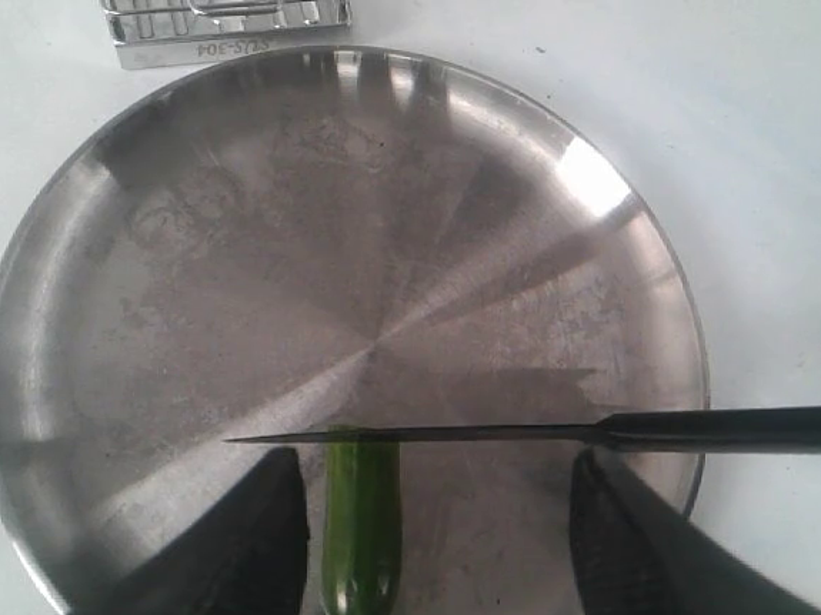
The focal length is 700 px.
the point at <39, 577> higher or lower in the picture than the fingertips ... Lower
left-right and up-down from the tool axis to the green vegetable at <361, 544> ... Left 0.023 meters, down 0.076 meters
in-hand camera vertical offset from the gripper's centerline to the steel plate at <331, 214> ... Up 0.006 meters
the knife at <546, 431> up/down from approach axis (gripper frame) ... Down 0.067 meters
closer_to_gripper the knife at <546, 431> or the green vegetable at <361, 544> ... The green vegetable
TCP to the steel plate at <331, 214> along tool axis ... 0.189 meters
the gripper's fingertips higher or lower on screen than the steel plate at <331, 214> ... Lower
